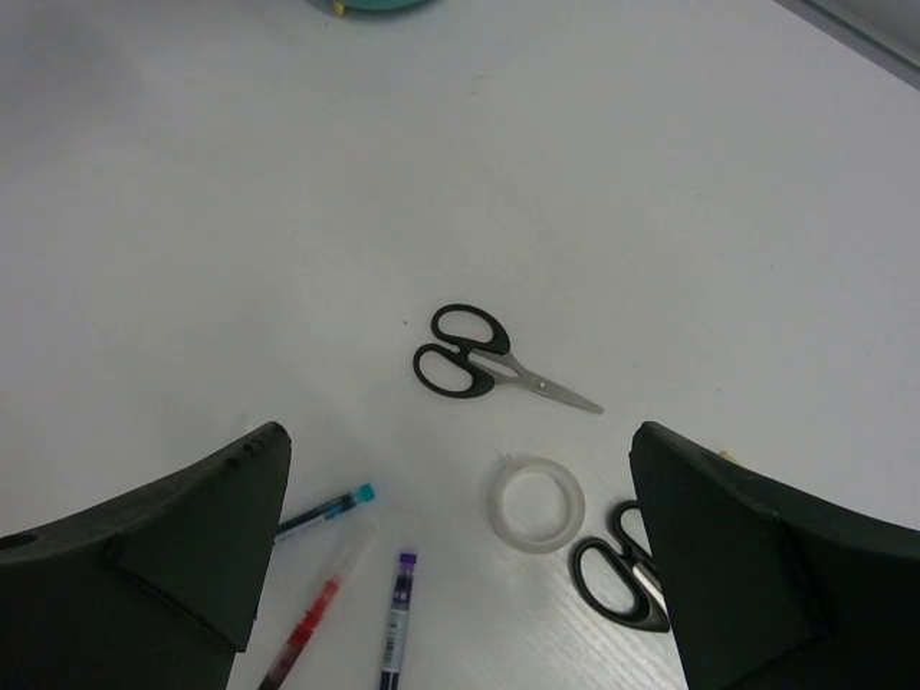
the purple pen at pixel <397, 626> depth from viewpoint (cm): 29.1
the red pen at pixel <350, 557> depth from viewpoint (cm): 30.8
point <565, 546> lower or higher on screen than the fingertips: lower
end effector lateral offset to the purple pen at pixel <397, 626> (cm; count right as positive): -3.4
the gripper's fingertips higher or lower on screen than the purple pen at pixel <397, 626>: higher
